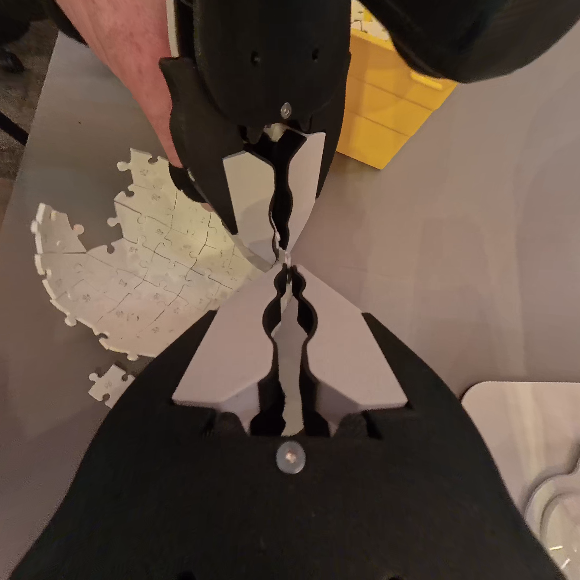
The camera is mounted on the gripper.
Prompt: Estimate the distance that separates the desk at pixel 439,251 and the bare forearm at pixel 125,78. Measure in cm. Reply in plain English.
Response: Around 25.4 centimeters, point to point.

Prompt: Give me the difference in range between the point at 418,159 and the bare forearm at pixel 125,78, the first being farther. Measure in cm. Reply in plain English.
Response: Roughly 14.2 centimeters farther from the camera.

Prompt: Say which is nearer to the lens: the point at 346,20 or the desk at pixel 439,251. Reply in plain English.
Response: The point at 346,20 is nearer the lens.

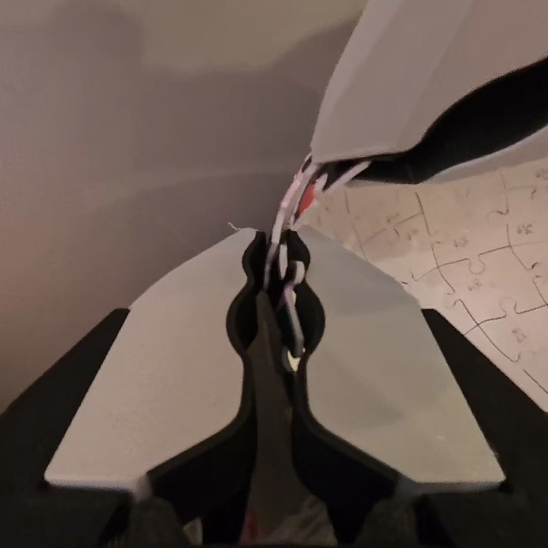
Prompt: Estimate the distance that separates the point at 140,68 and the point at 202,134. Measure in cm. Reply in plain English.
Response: Around 2.8 centimeters, point to point.

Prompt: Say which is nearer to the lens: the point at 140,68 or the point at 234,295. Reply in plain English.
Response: The point at 234,295 is nearer the lens.

